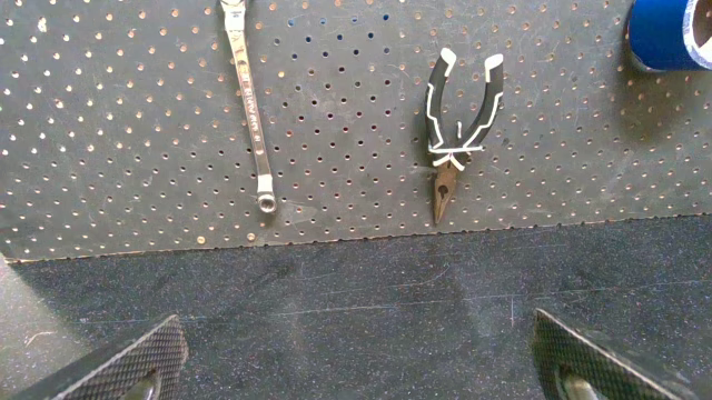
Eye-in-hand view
**Quick one: fingertip distance to the pegboard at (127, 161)?**
~324 millimetres

**Left or right of the gripper: the tape roll?**
right

**Is the pliers at (458, 145) on the gripper's right or left side?**
right

**Would a 200 millimetres advance of the TCP along its approach vector fall short of the tape roll? (yes/no)**
yes

**Up or down in my own frame, to aim at the tape roll?**
up

